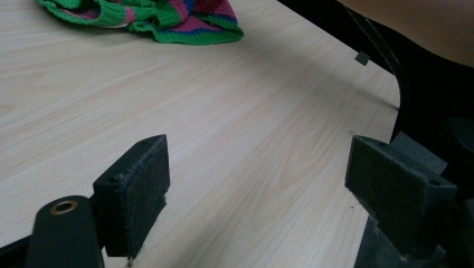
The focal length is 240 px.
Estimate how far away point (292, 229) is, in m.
0.17
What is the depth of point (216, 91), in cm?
23.4
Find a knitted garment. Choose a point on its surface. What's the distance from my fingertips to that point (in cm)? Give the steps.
Where the fingertips would meet: pixel (257, 150), depth ≈ 11.4 cm
Knitted garment: pixel (185, 21), depth ≈ 28.7 cm
Ahead = object depth - fingertip depth = 28.7 - 11.4 = 17.3 cm
Right of the fingertips ≈ -7.1 cm
Down from the fingertips ≈ -14.1 cm
Straight-line distance = √(ahead² + right² + down²) = √(17.3² + (-7.1)² + (-14.1)²) = 23.4 cm
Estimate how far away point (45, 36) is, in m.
0.21
